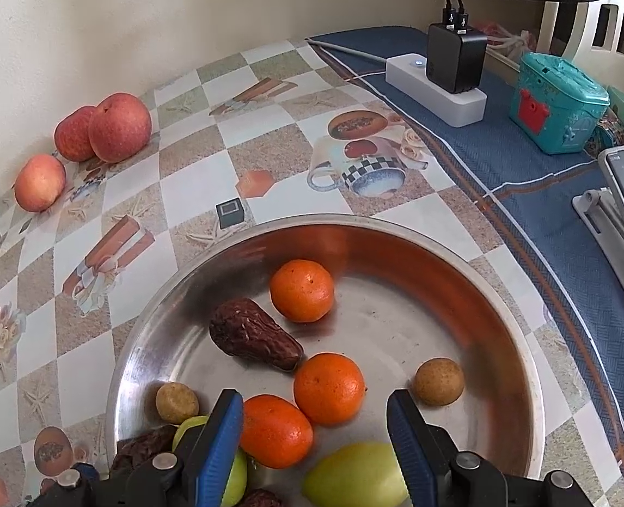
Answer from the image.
Farther one, the point at (227, 130) or the point at (84, 394)?
Answer:
The more distant is the point at (227, 130).
Farther one, the metal tray at (503, 318) or the green fruit at (354, 479)?
Answer:
The more distant is the metal tray.
Farther one, the point at (545, 390) or the point at (546, 212)?
Answer:
The more distant is the point at (546, 212).
Farther one, the point at (120, 198) or the point at (585, 223)?
Answer:
The more distant is the point at (120, 198).
Estimate how far the metal tray at (503, 318) lies from the green fruit at (354, 479) in the physical scene. Measure in cm.
Answer:
~10.6 centimetres
Along the viewing direction, how far away is the point at (222, 147) in cm?
Answer:
Approximately 28.1 centimetres.
